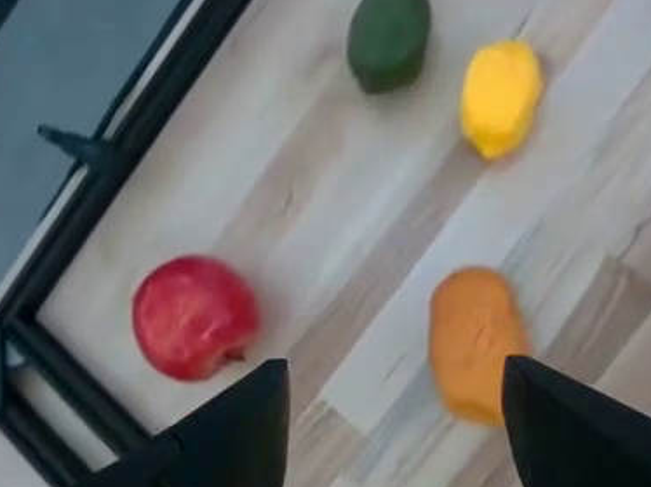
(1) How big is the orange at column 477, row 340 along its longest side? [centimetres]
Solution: I make the orange at column 477, row 340 about 8.8 centimetres.
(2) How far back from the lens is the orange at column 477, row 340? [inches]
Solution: The camera is 12.2 inches from the orange at column 477, row 340.
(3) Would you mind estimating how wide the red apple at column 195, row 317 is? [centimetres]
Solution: Best guess: 7.9 centimetres.
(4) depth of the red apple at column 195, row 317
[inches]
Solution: 13.5 inches, roughly.
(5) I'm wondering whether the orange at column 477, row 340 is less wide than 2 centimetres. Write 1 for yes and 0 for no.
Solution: 0
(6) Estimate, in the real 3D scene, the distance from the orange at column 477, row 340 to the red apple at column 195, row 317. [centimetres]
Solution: Estimated: 16.7 centimetres.
